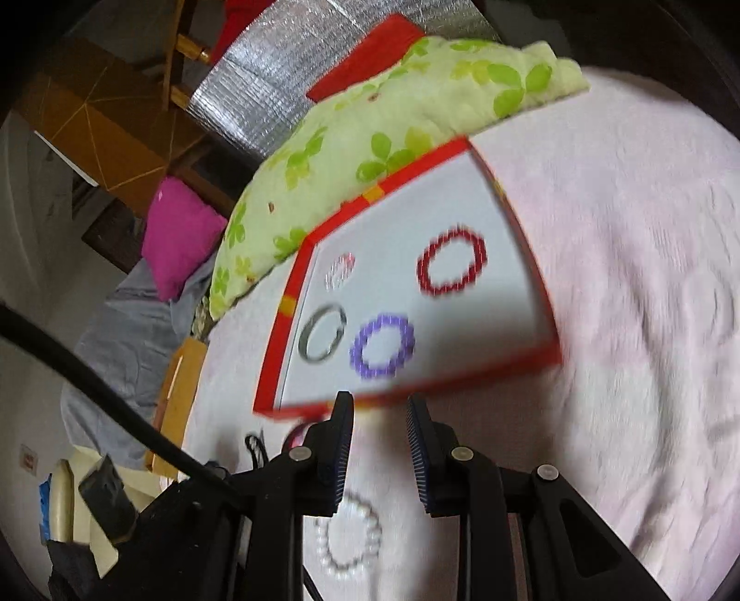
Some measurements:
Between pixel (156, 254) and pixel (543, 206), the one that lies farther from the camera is pixel (156, 254).
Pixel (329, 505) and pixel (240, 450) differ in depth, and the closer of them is pixel (329, 505).
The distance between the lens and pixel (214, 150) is 84.4 centimeters.
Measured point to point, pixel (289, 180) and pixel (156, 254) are 74.7 centimeters apart.
